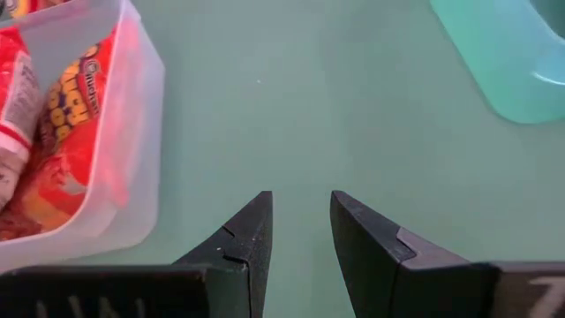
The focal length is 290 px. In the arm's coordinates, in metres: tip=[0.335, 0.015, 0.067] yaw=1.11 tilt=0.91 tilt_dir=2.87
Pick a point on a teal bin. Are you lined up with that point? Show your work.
Teal bin: pixel (503, 62)
Where the gripper would land if it went straight down: (328, 250)
Offset right in the picture ≈ 0.107 m
Offset up in the picture ≈ 0.086 m
Picture right, in the arm's axes = (cos(yaw), sin(yaw)) = (cos(1.11), sin(1.11)) = (0.445, 0.896)
Picture up, in the arm's axes = (-sin(yaw), cos(yaw)) = (-0.896, 0.445)
Move = offset right × picture right + offset up × picture up = 0.107 × (0.445, 0.896) + 0.086 × (-0.896, 0.445) = (-0.029, 0.134) m
Target = tip + move = (0.335, 0.015) + (-0.029, 0.134) = (0.306, 0.149) m
Distance to move = √((-0.029)² + 0.134²) = 0.137 m
Lined up (within 0.02 m)? 0.137 ≥ 0.02, so no
